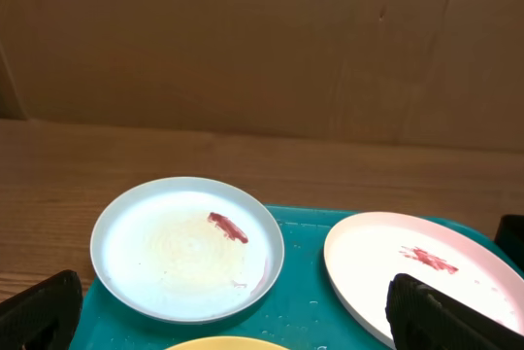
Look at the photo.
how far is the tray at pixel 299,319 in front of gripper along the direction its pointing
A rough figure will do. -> 0.12 metres.
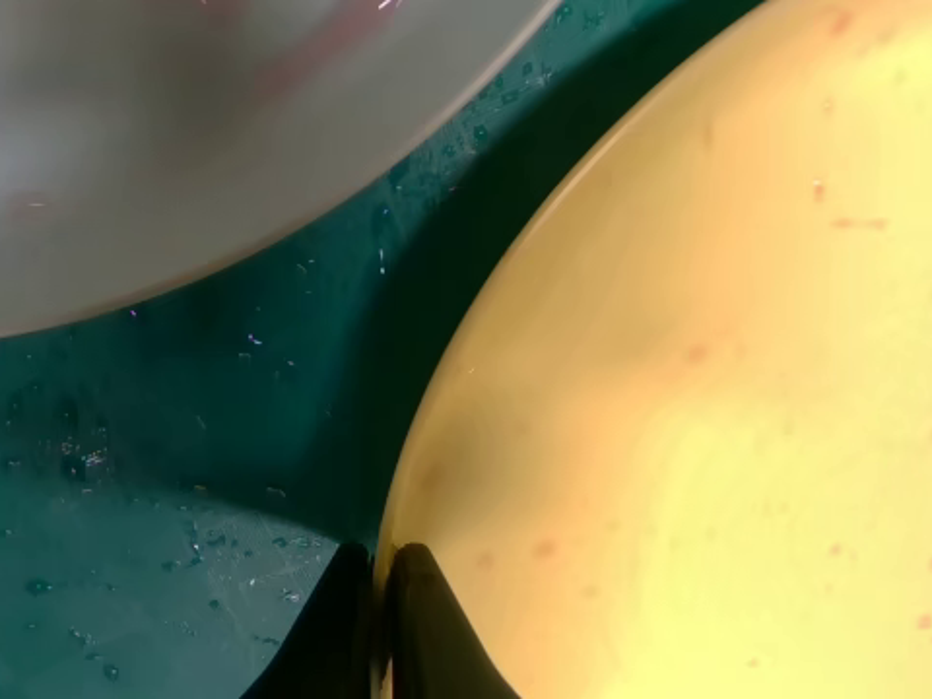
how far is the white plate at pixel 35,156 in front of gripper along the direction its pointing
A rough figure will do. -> 0.01 metres.
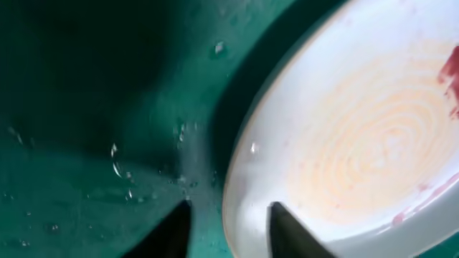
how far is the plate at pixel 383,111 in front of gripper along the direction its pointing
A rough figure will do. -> 0.03 metres.
